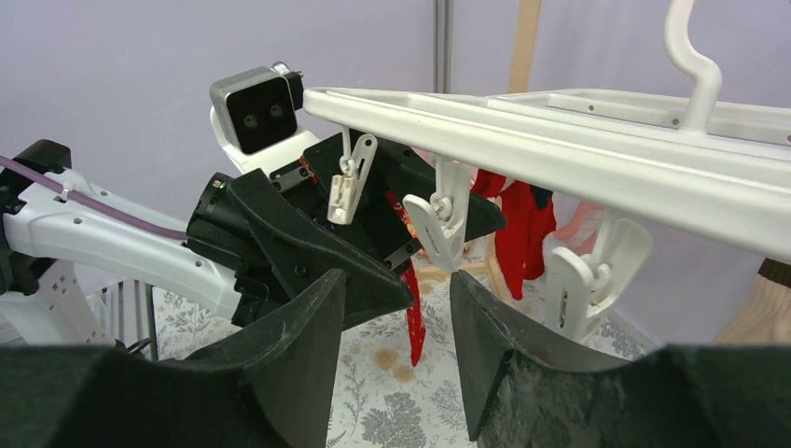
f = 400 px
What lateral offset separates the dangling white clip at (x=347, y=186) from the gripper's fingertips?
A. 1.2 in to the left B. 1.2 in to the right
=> A
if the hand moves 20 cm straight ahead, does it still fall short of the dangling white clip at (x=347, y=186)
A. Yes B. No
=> B
